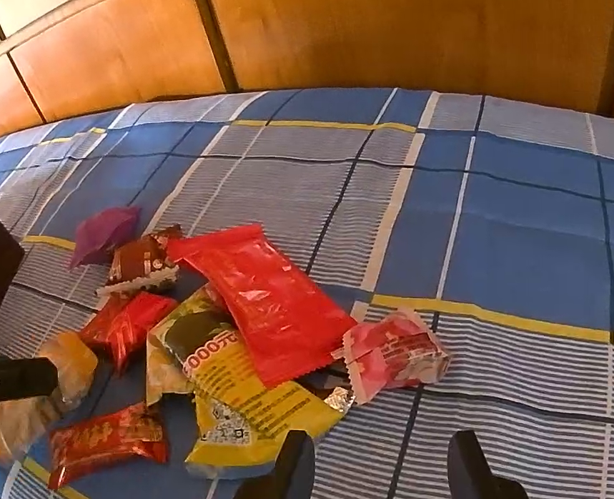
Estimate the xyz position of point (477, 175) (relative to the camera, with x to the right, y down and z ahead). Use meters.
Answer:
(0.110, -0.052, 0.273)

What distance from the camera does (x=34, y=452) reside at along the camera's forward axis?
0.21 metres

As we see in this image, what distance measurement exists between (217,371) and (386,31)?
0.32 m

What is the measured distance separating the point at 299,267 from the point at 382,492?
13.4cm

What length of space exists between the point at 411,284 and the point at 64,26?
0.55m

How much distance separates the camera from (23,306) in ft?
0.96

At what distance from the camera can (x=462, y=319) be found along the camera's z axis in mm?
206

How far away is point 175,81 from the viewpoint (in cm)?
48.4

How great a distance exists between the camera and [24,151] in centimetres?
52.6

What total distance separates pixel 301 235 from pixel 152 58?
1.140 ft

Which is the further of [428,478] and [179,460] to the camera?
[179,460]

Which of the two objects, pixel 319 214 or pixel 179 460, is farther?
pixel 319 214

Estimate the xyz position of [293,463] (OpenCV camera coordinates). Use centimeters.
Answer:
(-0.4, 4.9, 9.3)

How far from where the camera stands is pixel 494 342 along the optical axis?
194mm

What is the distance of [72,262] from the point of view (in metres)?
0.27

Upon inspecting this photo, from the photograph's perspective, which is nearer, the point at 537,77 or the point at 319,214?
the point at 319,214

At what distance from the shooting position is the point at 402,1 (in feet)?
1.09

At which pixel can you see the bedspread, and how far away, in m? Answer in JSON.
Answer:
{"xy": [533, 226], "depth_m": 0.235}
